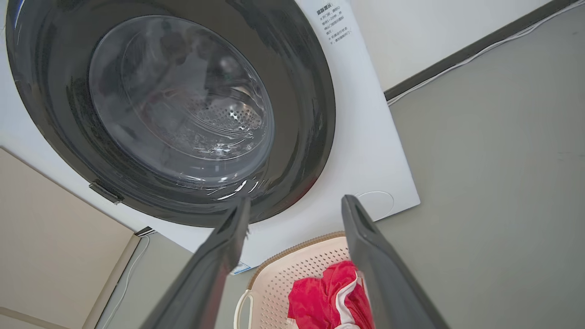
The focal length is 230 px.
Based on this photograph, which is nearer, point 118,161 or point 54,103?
point 54,103

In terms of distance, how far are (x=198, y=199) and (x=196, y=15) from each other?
0.337 meters

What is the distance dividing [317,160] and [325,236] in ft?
0.590

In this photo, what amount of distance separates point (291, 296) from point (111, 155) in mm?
487

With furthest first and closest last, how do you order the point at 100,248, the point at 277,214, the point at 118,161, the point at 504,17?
the point at 100,248, the point at 504,17, the point at 277,214, the point at 118,161

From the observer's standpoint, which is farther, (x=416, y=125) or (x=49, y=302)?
(x=49, y=302)

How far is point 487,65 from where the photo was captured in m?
0.702

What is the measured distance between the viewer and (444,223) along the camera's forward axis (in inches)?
18.77

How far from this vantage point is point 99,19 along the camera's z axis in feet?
0.871

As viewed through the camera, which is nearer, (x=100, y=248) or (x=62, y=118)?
(x=62, y=118)

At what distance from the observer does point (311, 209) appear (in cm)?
51.1

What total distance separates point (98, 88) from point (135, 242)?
1.345 meters

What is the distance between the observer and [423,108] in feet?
2.416

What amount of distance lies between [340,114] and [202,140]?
27.3cm

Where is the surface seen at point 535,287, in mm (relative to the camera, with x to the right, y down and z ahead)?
(386, 197, 330)

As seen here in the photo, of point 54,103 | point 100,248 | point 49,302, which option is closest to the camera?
point 54,103

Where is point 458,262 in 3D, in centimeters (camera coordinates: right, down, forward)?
(31.7, 18.8, 41.6)

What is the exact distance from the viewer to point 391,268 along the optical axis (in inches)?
2.75

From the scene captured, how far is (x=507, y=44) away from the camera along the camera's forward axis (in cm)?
71.2

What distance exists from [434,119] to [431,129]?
1.76 inches

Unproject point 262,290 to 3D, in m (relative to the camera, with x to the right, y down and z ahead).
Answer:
(-0.066, 0.286, 0.500)

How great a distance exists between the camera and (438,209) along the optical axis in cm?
50.4

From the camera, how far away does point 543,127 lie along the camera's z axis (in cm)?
48.2
